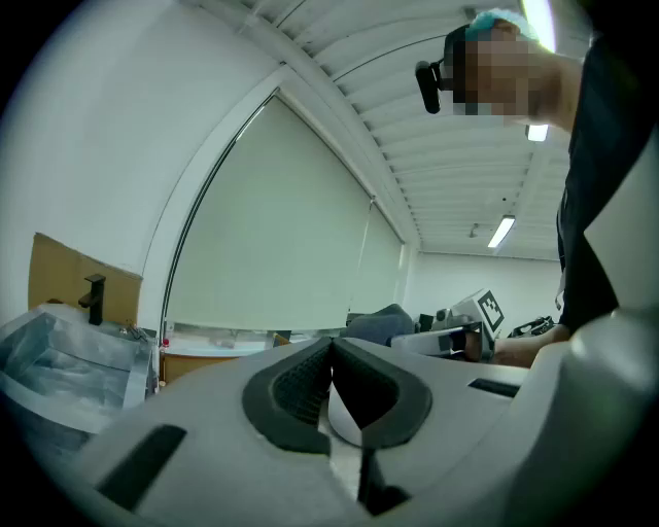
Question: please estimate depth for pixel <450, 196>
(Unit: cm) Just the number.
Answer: 222.9

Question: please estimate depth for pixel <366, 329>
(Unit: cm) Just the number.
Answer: 18.4

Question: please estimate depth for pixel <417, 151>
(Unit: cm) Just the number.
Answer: 175.7

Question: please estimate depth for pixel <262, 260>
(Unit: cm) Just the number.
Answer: 104.2

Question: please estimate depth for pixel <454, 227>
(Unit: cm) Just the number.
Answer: 288.1

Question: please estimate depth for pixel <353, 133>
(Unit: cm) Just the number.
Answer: 160.8

